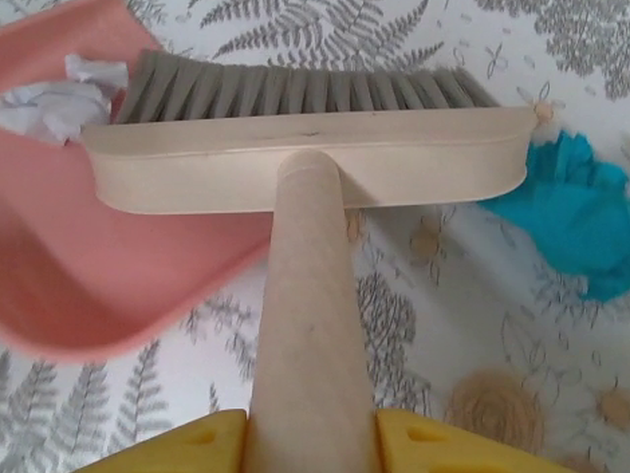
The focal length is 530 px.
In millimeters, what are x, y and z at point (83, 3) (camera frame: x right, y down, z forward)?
(-102, -103, 227)

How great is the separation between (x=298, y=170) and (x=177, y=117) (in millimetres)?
62

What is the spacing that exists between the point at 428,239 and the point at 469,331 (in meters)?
0.043

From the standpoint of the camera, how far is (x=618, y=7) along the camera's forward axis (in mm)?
275

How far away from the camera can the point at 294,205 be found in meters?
0.145

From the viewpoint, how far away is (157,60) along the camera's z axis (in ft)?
0.709

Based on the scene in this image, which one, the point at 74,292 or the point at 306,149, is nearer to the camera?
the point at 306,149

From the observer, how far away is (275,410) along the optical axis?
0.282 ft

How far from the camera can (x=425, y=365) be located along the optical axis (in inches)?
8.49

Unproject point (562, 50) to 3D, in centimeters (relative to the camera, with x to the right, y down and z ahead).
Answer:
(12.5, -9.4, 26.4)

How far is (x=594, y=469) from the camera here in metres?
0.211

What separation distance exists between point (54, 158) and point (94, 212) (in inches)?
1.17

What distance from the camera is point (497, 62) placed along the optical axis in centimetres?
25.9

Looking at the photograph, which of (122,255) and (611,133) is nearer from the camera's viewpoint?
(122,255)

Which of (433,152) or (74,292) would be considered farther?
(74,292)

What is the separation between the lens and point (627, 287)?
0.213 m

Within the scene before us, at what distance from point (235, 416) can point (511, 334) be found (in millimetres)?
165

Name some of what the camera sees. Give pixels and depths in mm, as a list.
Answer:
- brush (314, 164): 164 mm
